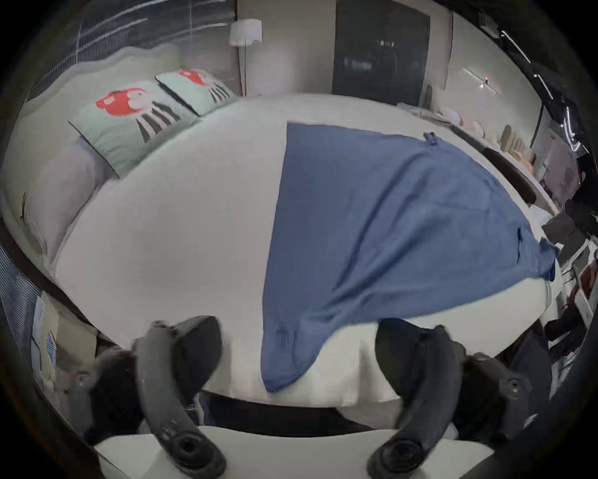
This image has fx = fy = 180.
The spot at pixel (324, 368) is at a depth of 11.0cm.
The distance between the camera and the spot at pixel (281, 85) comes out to 195.3cm.
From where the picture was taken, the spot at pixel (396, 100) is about 196.5cm away.
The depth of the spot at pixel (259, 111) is 56.2cm.
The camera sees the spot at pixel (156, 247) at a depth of 17.0cm.
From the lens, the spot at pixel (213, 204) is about 21.2cm away.
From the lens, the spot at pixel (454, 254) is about 16.3cm away.
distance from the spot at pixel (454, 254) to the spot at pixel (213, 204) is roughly 31.4cm
